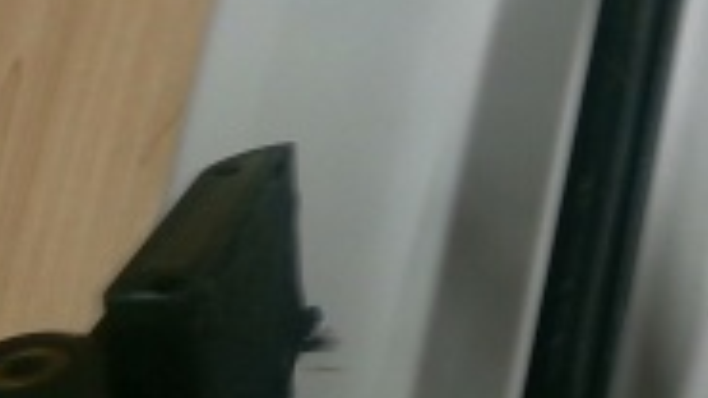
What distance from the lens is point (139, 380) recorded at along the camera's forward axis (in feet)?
0.251

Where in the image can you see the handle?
(602, 258)

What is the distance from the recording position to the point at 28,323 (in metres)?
0.303

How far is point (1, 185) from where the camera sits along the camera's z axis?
1.023ft

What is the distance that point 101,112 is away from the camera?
307 mm

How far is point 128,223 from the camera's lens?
0.984 ft

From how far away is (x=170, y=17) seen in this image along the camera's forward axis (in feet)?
1.005

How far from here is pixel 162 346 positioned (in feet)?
0.247
